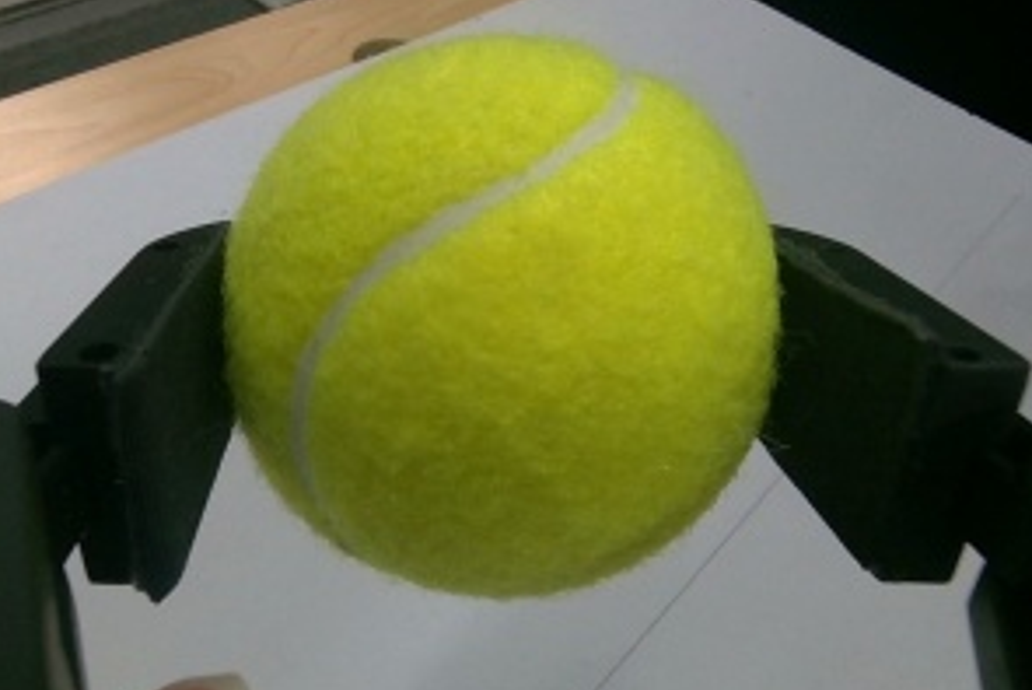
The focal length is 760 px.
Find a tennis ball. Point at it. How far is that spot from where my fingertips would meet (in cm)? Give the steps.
Where the fingertips would meet: at (474, 310), depth ~ 10.8 cm
Tennis ball: at (498, 264), depth ~ 7.6 cm
Ahead = object depth - fingertip depth = 7.6 - 10.8 = -3.2 cm
Right of the fingertips ~ 0.1 cm
Down from the fingertips ~ -0.3 cm
Straight-line distance = sqrt(ahead**2 + right**2 + down**2) = sqrt((-3.2)**2 + 0.1**2 + (-0.3)**2) = 3.2 cm
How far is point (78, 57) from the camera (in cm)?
157.7
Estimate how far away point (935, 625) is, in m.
0.26
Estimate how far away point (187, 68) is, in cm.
44.2
